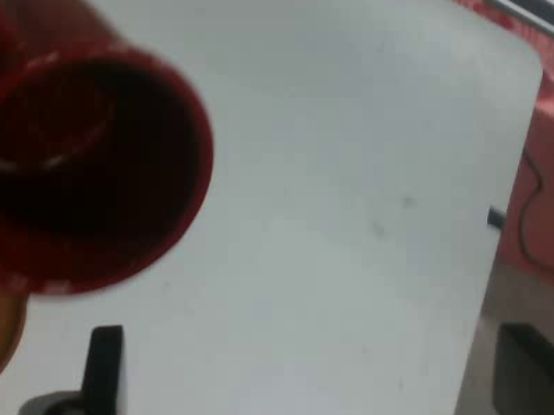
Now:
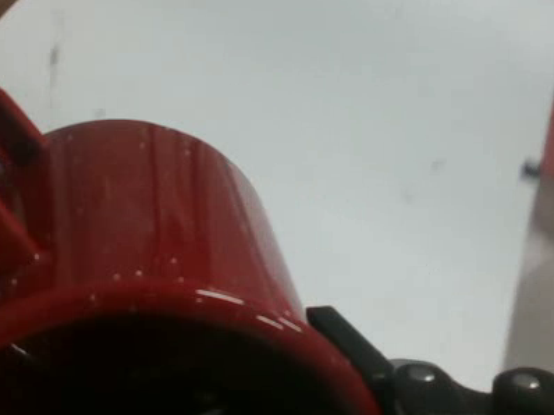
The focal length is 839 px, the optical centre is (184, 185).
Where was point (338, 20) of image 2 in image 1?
[323, 46]
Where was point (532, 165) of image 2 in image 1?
[499, 209]
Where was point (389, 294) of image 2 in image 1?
[352, 319]
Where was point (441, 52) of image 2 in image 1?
[420, 90]
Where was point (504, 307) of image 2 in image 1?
[464, 344]
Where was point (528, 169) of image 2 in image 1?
[493, 216]
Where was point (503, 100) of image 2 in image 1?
[475, 144]
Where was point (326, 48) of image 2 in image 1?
[309, 70]
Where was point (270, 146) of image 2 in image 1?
[246, 158]
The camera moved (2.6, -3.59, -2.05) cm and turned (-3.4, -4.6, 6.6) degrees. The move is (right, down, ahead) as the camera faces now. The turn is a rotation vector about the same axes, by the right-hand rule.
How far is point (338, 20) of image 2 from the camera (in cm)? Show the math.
Same point in image 1: (323, 46)
Lens distortion: small
Without the rotation = (323, 46) rotated by (3.4, 4.6, -6.6) degrees = (375, -28)
Disparity in y = -28 - 20 = -48 px
Pixels from centre = -28 - 185 = -213 px
Depth = (focal length * move down - pixels from centre * move ahead) / disparity = (839 * (-3.59) - (-213) * (-2.05)) / (-48) = (-3012.01 - 436.65) / (-48) = -3448.66 / (-48) = 71.8 cm
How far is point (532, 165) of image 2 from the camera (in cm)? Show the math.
Same point in image 1: (499, 209)
Lens distortion: small
Without the rotation = (499, 209) rotated by (3.4, 4.6, -6.6) degrees = (577, 118)
Disparity in y = 118 - 165 = -47 px
Pixels from centre = 118 - 185 = -67 px
Depth = (focal length * move down - pixels from centre * move ahead) / disparity = (839 * (-3.59) - (-67) * (-2.05)) / (-47) = (-3012.01 - 137.35) / (-47) = -3149.36 / (-47) = 67.0 cm
